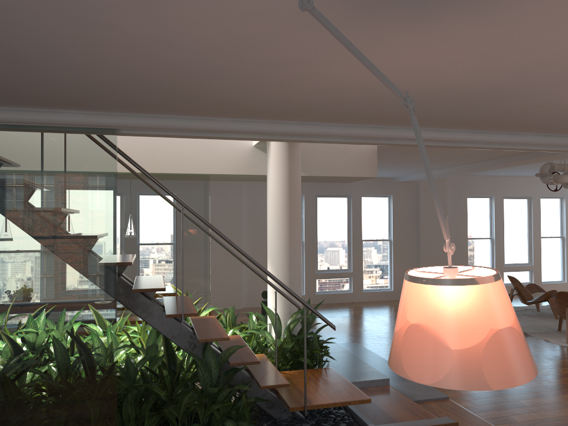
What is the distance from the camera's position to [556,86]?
2.17 m

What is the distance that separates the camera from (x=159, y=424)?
330cm

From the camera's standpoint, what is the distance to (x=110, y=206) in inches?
108

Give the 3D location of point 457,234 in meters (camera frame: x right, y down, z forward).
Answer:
(4.03, 0.49, 11.40)

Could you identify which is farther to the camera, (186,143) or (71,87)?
(186,143)

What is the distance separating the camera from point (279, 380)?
130 inches

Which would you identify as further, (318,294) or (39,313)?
(318,294)

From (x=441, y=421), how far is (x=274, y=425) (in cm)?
115

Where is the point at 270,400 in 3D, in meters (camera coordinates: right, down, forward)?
(-0.09, 1.32, 3.46)

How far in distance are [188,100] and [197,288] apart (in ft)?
10.6

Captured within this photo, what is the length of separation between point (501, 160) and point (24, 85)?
23.1 ft

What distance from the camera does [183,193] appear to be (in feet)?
17.3

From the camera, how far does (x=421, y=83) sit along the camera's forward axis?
6.93 ft

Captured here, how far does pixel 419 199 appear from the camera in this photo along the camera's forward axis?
11.1 m

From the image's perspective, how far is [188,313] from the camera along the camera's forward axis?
10.2 ft

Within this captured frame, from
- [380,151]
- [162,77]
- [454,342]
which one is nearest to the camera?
[454,342]

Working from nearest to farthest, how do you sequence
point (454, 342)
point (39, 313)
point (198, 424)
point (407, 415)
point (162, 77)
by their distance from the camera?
point (454, 342)
point (162, 77)
point (39, 313)
point (198, 424)
point (407, 415)

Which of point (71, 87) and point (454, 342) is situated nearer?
point (454, 342)

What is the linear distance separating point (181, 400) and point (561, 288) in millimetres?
11828

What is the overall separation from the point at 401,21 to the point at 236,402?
2660 millimetres

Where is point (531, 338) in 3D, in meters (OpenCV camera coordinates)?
(3.68, 1.86, 7.30)

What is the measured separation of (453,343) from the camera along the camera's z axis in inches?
43.6

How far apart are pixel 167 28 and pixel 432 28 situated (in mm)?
810
